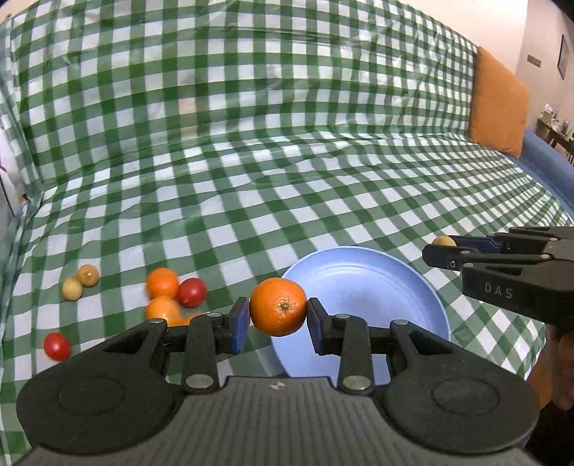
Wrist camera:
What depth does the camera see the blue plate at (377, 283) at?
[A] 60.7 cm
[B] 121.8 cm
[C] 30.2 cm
C
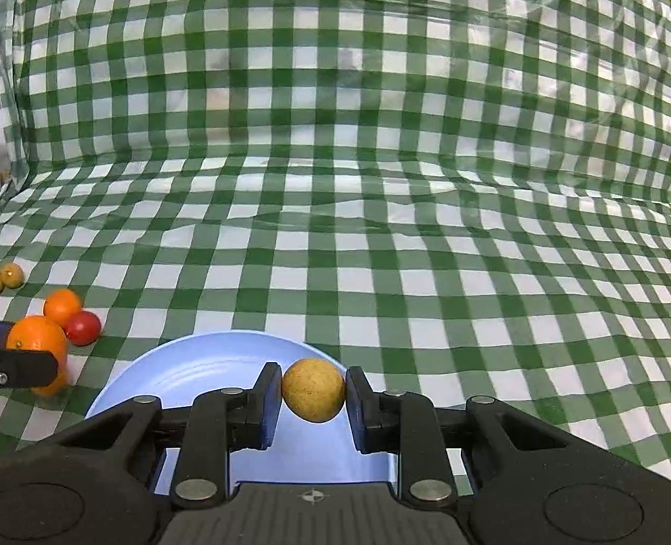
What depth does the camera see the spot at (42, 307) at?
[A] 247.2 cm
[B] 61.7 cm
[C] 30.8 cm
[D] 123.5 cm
C
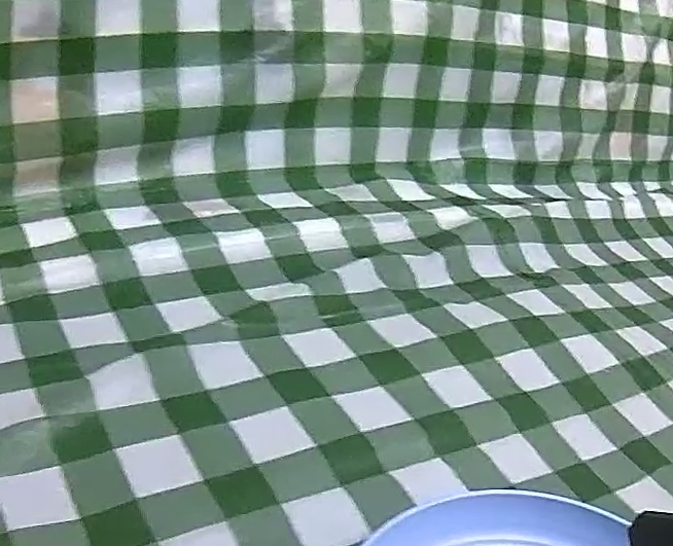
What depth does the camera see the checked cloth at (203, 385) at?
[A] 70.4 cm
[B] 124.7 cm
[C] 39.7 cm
C
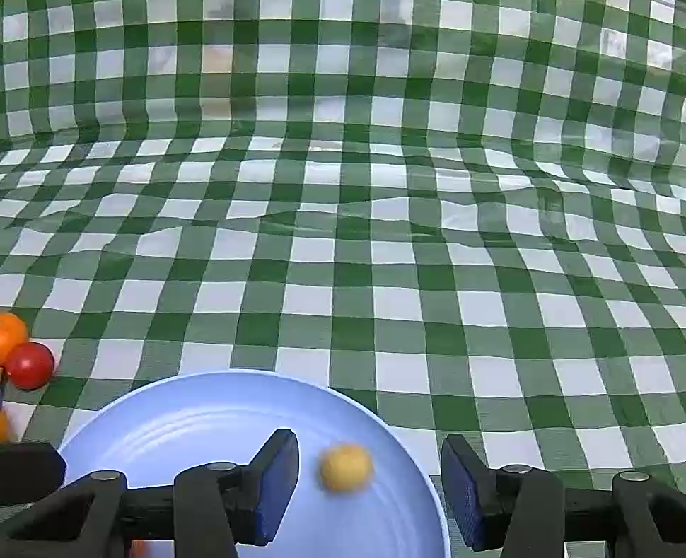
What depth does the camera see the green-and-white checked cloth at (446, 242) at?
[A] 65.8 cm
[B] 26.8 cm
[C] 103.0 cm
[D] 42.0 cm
D
